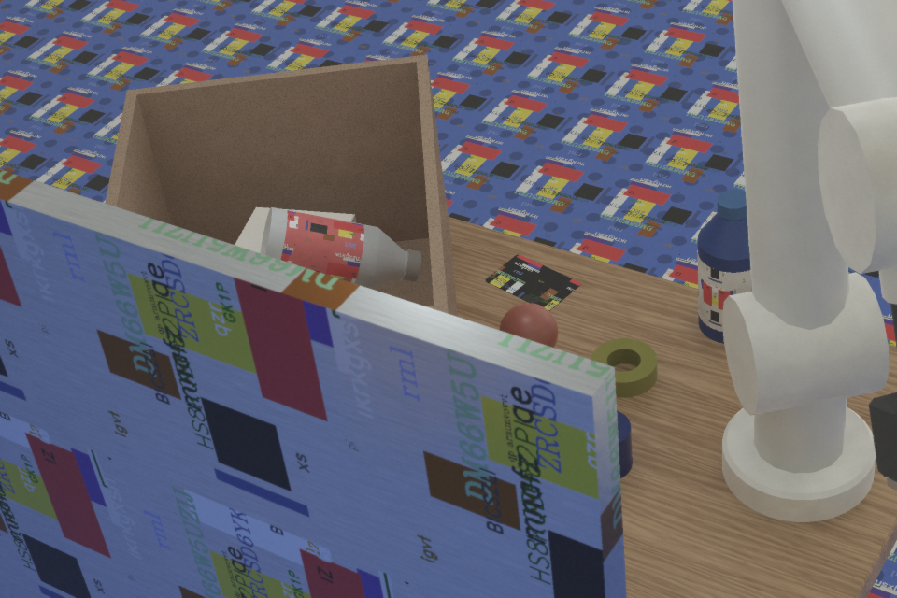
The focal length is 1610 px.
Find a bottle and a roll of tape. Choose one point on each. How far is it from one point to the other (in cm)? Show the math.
Bottle: pixel (337, 249), depth ≈ 151.5 cm
Roll of tape: pixel (630, 356), depth ≈ 153.1 cm
Gap across the image ≈ 29.5 cm
Depth gap = 153.1 - 151.5 = 1.6 cm
Total distance = sqrt(gap across the image^2 + depth gap^2) = sqrt(29.5^2 + 1.6^2) = 29.5 cm
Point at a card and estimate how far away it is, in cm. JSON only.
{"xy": [533, 282], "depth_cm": 164.7}
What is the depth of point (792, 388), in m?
1.277
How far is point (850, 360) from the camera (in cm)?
127.3
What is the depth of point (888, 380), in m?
1.484
